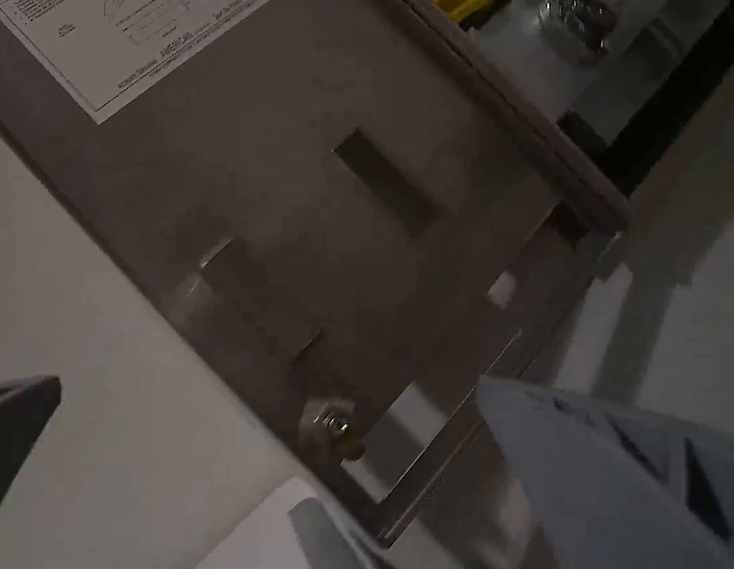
Input: Estimate how far point (46, 240) lies from point (558, 456) in the physical scene.
Output: 728 mm.
Input: How far does point (250, 149) lie from the point of view of this shot?
Output: 428 mm.
Input: What's the distance to point (78, 347) from the camera position?
Output: 703 mm.
Input: What's the distance to point (321, 67) from the camera position?
Output: 461 mm.
Input: Of point (558, 456) and point (32, 480), which sits deeper in the scene?
Output: Point (32, 480).
Input: What is the distance between the camera and point (46, 240)?
Output: 704 mm.
Input: Could you estimate how far point (405, 404) is from the camera?
Output: 509 mm.
